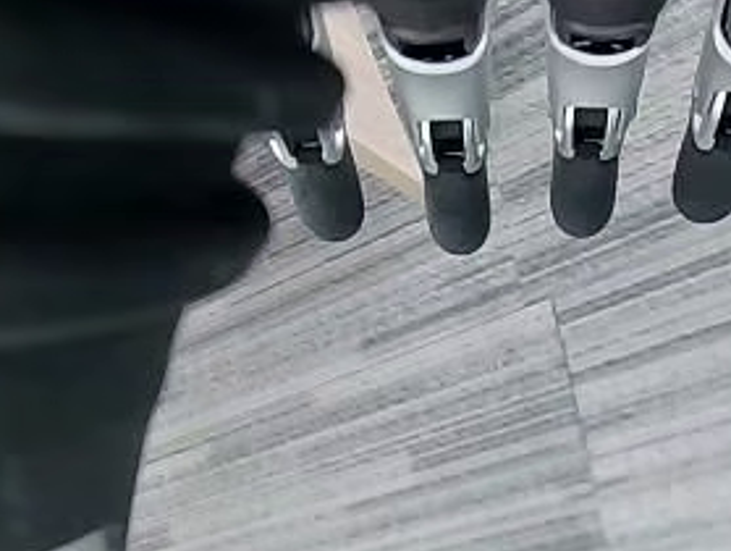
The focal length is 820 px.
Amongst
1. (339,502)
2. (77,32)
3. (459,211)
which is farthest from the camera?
(339,502)

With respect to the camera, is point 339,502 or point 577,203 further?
point 339,502

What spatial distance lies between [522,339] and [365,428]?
17.4 centimetres

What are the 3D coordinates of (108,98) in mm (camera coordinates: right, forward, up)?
(-16, 54, 10)

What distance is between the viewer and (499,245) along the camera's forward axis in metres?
0.71

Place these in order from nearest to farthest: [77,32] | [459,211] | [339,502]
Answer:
[77,32] → [459,211] → [339,502]

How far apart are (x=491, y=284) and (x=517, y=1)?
24.6cm

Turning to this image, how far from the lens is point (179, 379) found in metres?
0.90

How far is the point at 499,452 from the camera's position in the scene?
672mm

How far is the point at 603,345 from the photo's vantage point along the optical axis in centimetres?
63.9

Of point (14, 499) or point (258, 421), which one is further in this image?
point (258, 421)

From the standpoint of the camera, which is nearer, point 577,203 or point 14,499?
point 14,499

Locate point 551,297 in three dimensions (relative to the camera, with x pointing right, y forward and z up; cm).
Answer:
(15.1, 67.2, -1.8)

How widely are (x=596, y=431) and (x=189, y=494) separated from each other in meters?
0.45

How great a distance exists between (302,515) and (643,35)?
696 millimetres

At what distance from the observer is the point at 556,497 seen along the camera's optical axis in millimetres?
636

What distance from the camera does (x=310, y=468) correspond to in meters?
0.78

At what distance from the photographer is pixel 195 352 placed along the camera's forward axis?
2.938 ft

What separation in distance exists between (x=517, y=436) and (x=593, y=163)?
20.15 inches

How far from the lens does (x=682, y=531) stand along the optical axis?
0.58 meters

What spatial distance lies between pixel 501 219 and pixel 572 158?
1.761 ft

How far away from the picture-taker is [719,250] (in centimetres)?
60.6

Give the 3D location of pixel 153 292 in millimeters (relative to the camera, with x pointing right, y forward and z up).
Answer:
(-15, 62, -1)
